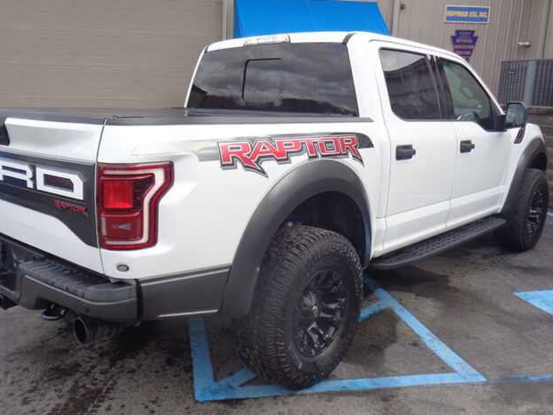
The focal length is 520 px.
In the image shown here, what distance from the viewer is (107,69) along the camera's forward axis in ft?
33.5

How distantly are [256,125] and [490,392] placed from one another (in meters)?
1.88

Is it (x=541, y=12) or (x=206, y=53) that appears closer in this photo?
(x=206, y=53)

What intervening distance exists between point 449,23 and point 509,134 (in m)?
8.75

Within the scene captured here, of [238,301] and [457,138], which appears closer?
[238,301]

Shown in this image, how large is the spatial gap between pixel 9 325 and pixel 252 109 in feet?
7.29

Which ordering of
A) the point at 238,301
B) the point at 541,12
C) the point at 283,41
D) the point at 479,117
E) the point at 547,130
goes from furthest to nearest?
1. the point at 541,12
2. the point at 547,130
3. the point at 479,117
4. the point at 283,41
5. the point at 238,301

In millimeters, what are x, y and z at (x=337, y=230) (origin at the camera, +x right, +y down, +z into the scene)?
(377, 140, 3211)

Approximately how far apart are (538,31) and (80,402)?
13.7m

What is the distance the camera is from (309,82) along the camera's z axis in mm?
3385

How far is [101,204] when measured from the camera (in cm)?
199

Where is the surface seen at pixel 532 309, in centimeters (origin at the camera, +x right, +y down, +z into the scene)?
(190, 76, 394)

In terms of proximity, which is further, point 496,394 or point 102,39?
point 102,39

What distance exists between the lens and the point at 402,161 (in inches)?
131

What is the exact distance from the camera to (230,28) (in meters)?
10.6

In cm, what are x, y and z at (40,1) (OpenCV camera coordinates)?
(-454, -397, 969)

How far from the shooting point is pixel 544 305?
4022 millimetres

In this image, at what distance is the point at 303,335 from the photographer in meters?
2.71

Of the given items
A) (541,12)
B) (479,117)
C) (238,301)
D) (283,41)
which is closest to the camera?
(238,301)

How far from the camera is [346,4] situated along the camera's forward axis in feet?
36.3

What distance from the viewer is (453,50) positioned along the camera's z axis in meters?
12.6

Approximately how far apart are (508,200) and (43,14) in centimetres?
902

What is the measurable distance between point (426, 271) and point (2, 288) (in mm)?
3551
